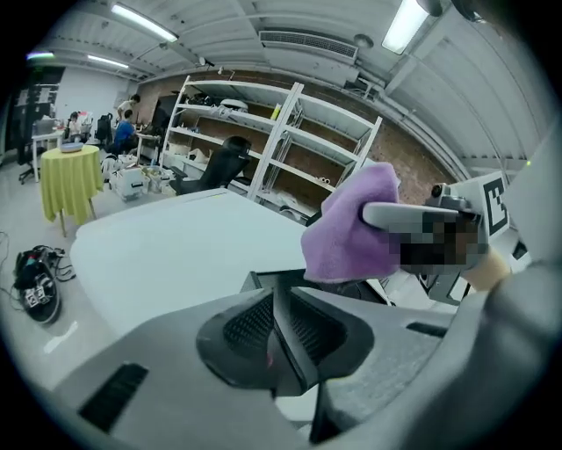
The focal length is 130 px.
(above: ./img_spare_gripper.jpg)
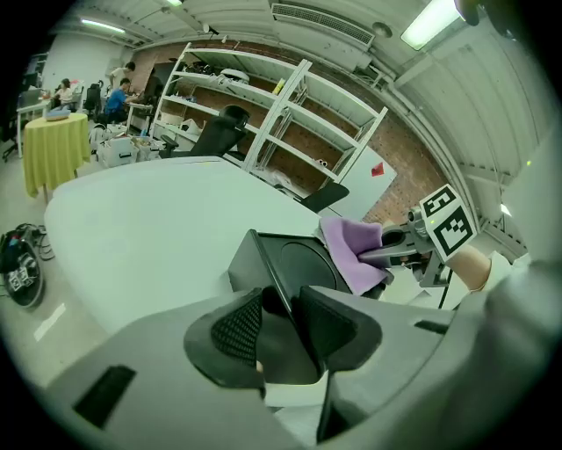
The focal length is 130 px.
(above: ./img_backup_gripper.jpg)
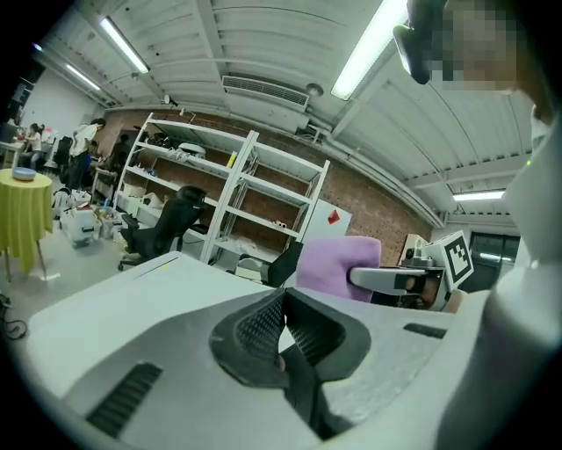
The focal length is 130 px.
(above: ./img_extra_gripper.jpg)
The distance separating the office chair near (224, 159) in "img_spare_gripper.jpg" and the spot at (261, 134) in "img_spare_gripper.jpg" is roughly 135.1 centimeters.
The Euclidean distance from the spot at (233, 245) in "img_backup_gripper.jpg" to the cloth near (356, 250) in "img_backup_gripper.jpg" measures 22.4 centimeters.
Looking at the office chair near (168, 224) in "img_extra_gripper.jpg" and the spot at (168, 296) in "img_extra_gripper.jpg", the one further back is the office chair near (168, 224) in "img_extra_gripper.jpg".
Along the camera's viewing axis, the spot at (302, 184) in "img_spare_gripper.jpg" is 208.7 centimeters out.
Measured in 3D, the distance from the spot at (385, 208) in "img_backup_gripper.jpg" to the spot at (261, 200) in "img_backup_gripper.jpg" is 249.7 centimeters.
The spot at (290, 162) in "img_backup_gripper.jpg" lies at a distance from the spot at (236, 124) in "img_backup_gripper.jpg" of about 117.1 centimeters.
